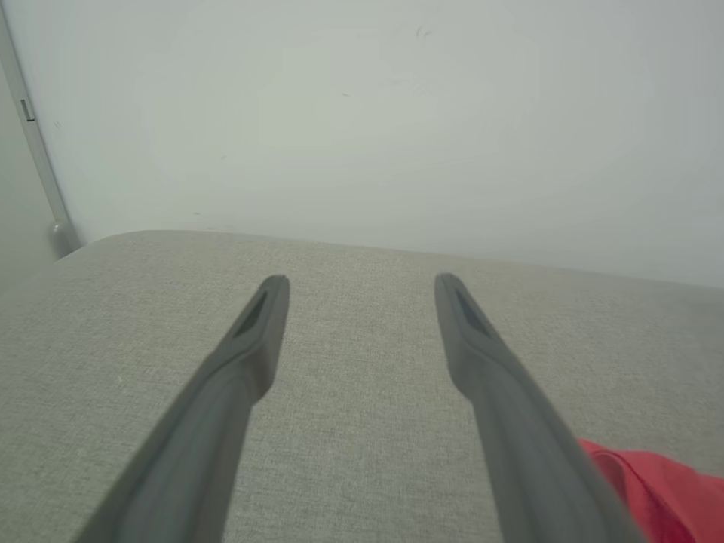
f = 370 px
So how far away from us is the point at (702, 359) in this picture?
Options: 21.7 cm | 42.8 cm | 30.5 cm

30.5 cm

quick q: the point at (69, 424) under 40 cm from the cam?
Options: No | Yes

Yes

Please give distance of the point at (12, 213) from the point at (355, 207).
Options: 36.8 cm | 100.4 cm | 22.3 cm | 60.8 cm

60.8 cm

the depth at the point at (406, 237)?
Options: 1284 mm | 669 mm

669 mm

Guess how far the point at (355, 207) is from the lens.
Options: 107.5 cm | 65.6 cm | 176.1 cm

65.6 cm

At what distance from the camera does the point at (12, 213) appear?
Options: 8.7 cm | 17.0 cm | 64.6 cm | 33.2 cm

64.6 cm

